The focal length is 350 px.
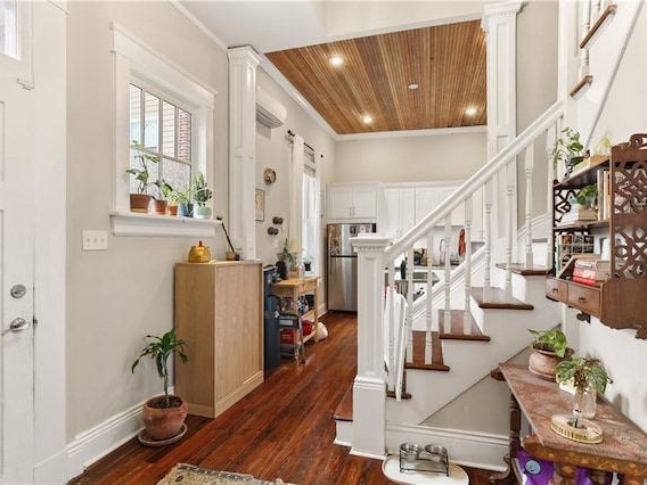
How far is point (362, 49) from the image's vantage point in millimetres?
3527

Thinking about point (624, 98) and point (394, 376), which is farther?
point (394, 376)

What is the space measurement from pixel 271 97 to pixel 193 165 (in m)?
1.52

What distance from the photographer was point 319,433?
7.54 feet

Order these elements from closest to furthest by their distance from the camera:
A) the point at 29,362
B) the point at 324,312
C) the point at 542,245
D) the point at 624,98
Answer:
the point at 624,98
the point at 29,362
the point at 542,245
the point at 324,312

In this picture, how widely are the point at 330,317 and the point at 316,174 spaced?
2.33 meters

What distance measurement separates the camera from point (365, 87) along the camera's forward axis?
4434mm

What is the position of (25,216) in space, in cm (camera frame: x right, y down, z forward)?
(-141, -12, 167)

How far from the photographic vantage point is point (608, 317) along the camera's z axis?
1.13 m

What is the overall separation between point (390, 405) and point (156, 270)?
180 cm

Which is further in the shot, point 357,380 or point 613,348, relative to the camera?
point 357,380

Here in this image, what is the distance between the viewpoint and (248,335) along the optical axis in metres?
2.96

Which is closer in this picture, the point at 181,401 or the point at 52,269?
the point at 52,269

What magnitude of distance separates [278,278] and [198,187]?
1.59 m

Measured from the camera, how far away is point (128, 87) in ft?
7.36

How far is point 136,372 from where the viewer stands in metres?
2.33

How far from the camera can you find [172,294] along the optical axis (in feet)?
8.65

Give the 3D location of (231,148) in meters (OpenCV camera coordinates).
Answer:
(-0.85, -0.87, 3.27)

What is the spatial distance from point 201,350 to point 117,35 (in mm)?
2112

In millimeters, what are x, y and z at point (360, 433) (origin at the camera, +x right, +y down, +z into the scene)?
(217, 1119, 2055)

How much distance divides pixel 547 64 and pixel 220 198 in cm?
286

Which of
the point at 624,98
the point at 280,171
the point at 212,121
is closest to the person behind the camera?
the point at 624,98

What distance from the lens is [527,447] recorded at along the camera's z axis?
4.10 feet
